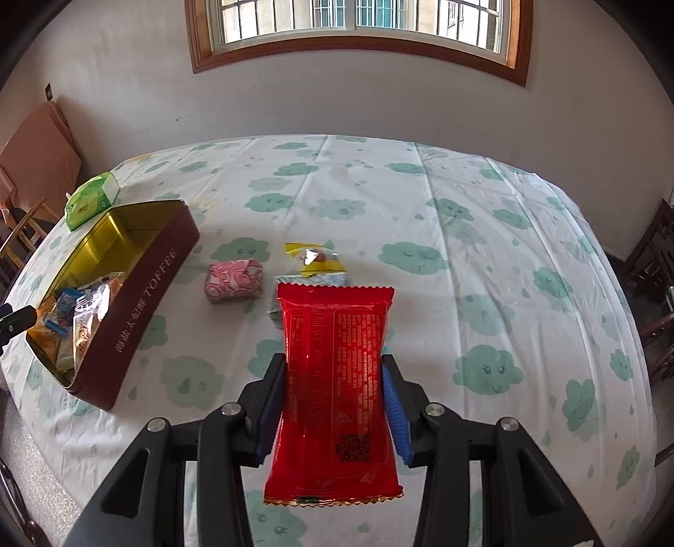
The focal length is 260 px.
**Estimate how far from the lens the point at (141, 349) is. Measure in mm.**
190 millimeters from the camera.

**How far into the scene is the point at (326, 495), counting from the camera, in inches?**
Looks like 3.2 inches.

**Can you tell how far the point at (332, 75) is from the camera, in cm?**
Maybe 81.3 centimeters.

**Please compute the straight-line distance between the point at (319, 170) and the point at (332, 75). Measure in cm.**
They're about 84.8 centimeters apart.

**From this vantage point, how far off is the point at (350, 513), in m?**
0.119 meters, roughly.

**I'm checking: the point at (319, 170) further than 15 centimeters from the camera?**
yes

